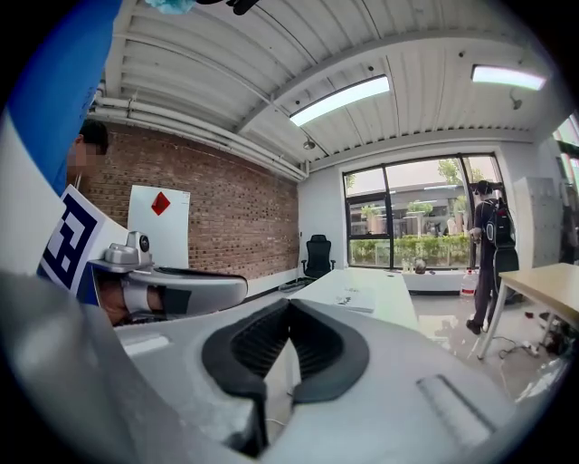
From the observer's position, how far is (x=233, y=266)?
2061 mm

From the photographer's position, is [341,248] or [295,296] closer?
[295,296]

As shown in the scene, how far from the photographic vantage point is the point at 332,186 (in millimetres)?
2916

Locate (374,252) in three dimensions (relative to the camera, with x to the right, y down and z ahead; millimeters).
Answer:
(1747, 382, 2604)

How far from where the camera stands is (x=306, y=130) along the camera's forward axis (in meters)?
2.004

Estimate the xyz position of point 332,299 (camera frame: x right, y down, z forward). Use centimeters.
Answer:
(21.2, 33.3, 64.2)

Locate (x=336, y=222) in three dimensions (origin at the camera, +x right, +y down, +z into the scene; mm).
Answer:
(978, -252, 2865)

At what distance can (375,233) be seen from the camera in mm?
2568

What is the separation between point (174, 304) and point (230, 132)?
86.06 inches

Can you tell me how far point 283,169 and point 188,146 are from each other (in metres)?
1.731

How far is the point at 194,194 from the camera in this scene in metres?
1.614

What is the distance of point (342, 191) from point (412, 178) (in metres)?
1.511

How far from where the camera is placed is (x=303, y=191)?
3.373 metres

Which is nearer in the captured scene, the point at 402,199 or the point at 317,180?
the point at 402,199

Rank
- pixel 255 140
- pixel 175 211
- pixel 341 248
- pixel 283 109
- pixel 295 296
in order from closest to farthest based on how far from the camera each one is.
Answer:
pixel 295 296, pixel 175 211, pixel 283 109, pixel 255 140, pixel 341 248

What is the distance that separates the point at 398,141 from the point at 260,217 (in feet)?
9.823

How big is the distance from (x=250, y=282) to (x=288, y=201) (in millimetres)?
1932

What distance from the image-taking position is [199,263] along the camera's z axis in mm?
1655

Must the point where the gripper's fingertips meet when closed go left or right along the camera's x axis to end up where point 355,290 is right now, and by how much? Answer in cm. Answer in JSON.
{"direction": "right", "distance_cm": 38.5}

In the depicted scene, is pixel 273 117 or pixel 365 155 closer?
pixel 273 117

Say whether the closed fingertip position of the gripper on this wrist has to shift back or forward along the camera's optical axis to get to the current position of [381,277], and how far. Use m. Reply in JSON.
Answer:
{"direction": "forward", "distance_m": 0.796}

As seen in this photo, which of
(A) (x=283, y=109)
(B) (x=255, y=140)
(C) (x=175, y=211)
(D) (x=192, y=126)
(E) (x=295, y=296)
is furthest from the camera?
(B) (x=255, y=140)

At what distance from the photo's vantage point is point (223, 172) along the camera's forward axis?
194.9cm

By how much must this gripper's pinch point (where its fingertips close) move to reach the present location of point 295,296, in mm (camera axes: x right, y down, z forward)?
(31, 286, 596)

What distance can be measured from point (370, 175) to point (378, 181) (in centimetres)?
23.8

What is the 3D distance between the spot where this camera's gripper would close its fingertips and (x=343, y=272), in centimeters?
116.2

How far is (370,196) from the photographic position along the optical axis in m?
2.587
